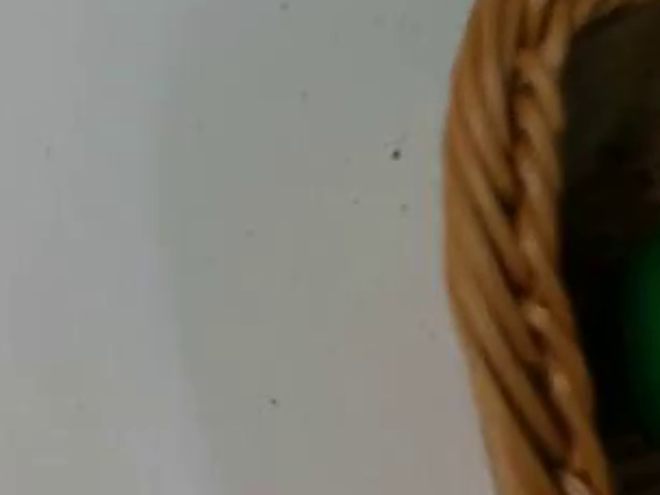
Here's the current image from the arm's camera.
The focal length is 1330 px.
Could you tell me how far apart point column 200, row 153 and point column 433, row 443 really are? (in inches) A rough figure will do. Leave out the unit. 3
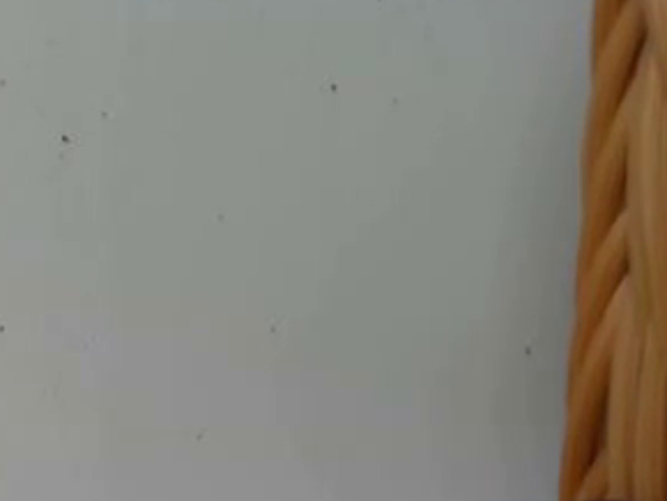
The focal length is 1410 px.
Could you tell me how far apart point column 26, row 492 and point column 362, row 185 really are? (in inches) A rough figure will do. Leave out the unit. 3
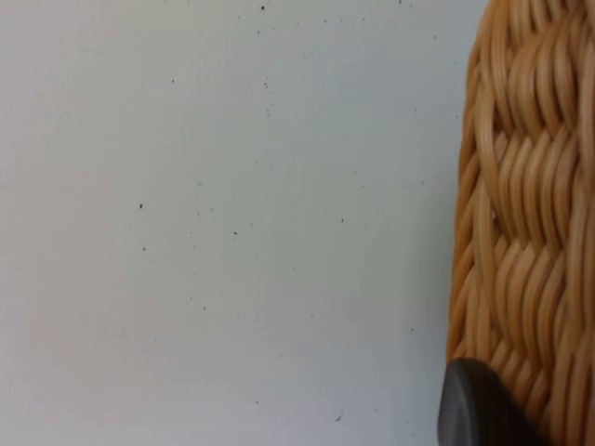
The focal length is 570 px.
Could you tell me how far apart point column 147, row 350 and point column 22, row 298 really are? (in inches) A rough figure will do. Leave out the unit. 2
